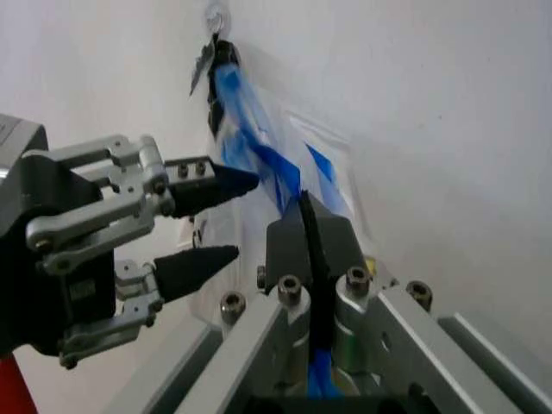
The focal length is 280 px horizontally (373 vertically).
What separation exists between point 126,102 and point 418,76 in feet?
1.364

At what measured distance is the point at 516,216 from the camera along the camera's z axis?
0.304 m

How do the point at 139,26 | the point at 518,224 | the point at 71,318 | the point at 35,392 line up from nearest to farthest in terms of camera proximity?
the point at 71,318
the point at 518,224
the point at 139,26
the point at 35,392

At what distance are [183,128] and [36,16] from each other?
0.301 m

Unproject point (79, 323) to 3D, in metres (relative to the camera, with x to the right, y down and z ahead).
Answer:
(-0.094, 0.041, 0.136)

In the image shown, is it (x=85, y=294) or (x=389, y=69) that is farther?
(x=389, y=69)

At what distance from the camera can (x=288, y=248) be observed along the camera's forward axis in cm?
10.7

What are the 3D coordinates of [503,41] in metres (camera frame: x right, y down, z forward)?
(0.232, -0.127, 0.276)

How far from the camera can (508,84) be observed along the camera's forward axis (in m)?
0.282

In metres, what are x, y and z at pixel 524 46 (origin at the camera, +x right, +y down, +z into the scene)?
(0.249, -0.122, 0.271)

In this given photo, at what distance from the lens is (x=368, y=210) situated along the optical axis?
0.356 metres

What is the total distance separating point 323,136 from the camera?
353 mm

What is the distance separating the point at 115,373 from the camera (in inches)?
23.95

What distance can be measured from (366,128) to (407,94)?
0.052 metres

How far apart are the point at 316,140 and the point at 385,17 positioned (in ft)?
0.414

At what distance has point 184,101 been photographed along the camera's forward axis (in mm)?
406

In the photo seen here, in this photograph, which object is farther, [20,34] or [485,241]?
[20,34]

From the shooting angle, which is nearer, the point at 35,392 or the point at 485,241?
the point at 485,241

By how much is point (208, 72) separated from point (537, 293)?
44.3 cm

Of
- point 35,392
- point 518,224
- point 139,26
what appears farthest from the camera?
point 35,392

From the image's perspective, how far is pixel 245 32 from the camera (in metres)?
0.358

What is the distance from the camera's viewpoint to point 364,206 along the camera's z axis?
1.170ft

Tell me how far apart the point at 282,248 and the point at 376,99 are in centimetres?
27.0
